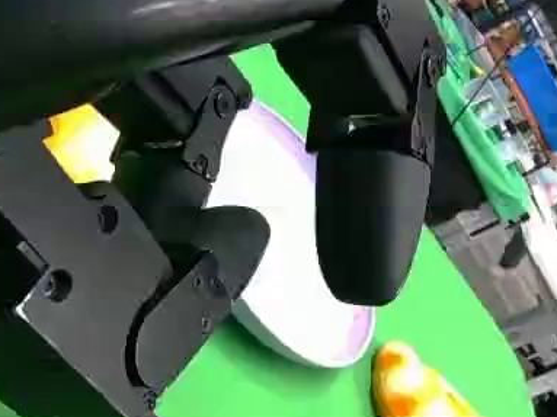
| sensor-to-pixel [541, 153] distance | 132.5cm |
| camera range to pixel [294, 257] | 40.7cm |
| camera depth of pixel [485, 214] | 118.8cm |
